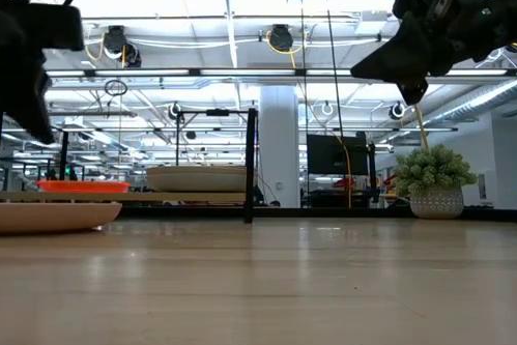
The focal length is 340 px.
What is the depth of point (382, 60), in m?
0.363
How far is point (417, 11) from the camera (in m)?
0.388
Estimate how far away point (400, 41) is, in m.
0.363
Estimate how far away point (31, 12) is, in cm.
32.3
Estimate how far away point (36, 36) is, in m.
0.341
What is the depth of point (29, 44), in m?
0.287
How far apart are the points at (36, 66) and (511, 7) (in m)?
0.465
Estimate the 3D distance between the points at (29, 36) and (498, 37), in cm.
43.6
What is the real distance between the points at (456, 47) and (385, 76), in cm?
6.9
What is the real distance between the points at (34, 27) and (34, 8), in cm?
1.8
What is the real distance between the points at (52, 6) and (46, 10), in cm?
0.7
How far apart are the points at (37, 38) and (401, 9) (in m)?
0.409
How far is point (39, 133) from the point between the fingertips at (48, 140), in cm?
1.6
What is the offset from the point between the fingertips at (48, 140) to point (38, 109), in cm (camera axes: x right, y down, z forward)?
0.2, -2.9, -2.0
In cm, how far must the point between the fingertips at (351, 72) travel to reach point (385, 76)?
3.7
